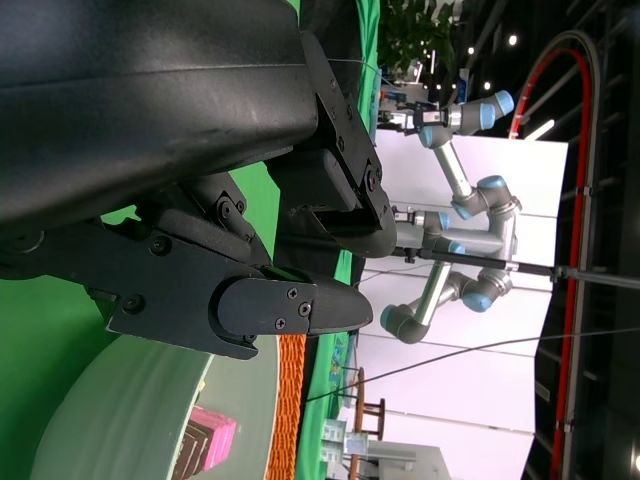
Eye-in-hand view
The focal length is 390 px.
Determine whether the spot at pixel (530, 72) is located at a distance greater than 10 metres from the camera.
no

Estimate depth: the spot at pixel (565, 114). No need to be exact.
4.9 metres or so.

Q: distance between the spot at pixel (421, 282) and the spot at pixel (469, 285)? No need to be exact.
Somewhere around 0.4 metres.

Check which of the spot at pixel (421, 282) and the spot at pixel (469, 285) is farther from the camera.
I think the spot at pixel (421, 282).

